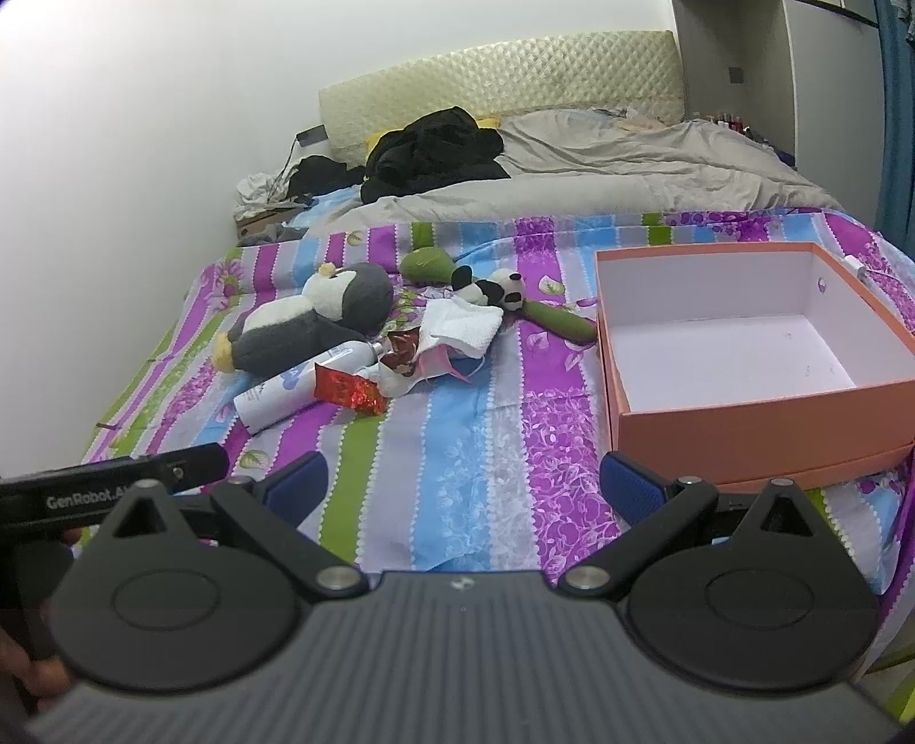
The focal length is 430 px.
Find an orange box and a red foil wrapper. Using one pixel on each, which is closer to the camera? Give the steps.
Orange box: at (754, 363), depth ≈ 43.6 cm
Red foil wrapper: at (350, 391), depth ≈ 53.6 cm
Compare the depths: 43.6 < 53.6
Closer to the camera: orange box
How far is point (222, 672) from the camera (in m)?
0.04
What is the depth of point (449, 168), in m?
1.13
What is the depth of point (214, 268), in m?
0.99
